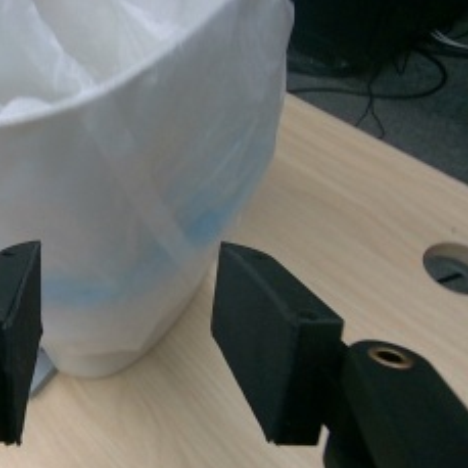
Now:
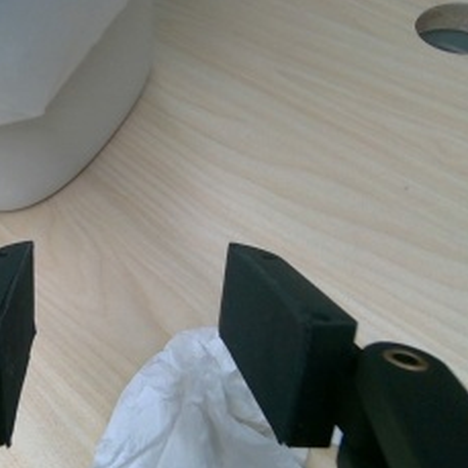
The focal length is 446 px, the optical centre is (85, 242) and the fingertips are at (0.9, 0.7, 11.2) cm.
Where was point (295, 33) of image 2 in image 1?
[326, 247]
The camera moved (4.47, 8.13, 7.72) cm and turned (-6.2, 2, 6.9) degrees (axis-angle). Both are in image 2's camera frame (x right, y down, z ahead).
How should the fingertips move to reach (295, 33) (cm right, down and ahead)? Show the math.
Match in image 1: (326, 247)
Lens distortion: small
With the camera's turn undone = (326, 247) rotated by (6.2, -2, -6.9) degrees = (304, 171)
Disparity in y = 171 - 33 = 138 px
Pixels from centre = 171 - 242 = -71 px
Depth = (focal length * move down - pixels from centre * move ahead) / disparity = (446 * 8.13 - (-71) * 7.72) / 138 = (3625.98 - (-548.12)) / 138 = 4174.1 / 138 = 30.2 cm
Right of the camera ~ 14.4 cm
Down from the camera ~ -14.4 cm
From the fingertips = (right, down, depth) - fingertips = (14.4, -14.4, 30.2) - (0.9, 0.7, 11.2) = (13.5, -15.1, 19.0) cm
Is that point where the fingertips would close? no
